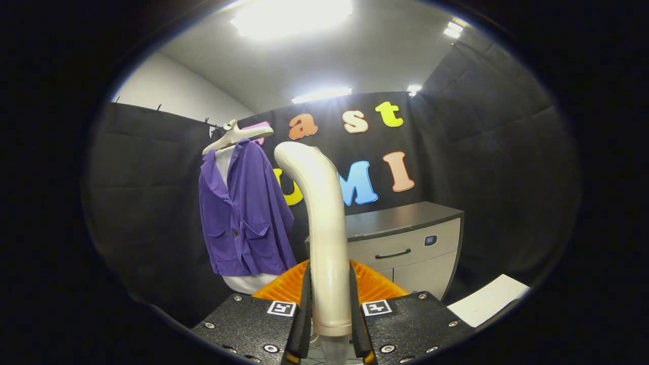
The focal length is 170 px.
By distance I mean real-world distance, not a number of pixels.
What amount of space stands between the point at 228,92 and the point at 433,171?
11.393ft

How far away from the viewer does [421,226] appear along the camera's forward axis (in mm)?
416

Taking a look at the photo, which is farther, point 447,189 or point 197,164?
point 197,164

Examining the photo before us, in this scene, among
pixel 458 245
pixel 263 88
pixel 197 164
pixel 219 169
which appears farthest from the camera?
pixel 263 88

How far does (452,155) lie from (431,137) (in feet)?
0.73

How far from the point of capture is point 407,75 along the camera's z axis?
2.10 meters

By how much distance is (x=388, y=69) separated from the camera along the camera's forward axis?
2.01 metres

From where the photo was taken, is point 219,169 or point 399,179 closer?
point 219,169

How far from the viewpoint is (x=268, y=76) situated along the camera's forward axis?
206.3 cm

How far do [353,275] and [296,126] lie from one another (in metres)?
1.24

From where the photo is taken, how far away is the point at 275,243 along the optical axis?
49.4 centimetres

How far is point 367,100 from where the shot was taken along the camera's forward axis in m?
1.10

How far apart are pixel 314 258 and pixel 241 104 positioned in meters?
3.75

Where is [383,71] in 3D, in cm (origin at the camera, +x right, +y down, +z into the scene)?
(94.3, -237.4, 207.6)

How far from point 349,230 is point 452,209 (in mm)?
364

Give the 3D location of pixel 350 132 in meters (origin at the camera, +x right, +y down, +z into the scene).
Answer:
(0.141, -0.456, 1.090)

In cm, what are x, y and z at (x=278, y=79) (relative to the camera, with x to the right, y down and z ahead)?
(-90.9, -221.3, 219.7)

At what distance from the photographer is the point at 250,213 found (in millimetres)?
502

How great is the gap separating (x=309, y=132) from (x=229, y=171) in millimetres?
764

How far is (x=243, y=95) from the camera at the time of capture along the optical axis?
7.980 feet

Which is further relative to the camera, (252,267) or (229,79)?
(229,79)

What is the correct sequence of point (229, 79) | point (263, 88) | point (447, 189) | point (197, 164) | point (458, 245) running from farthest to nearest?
1. point (263, 88)
2. point (229, 79)
3. point (197, 164)
4. point (447, 189)
5. point (458, 245)

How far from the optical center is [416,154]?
961mm
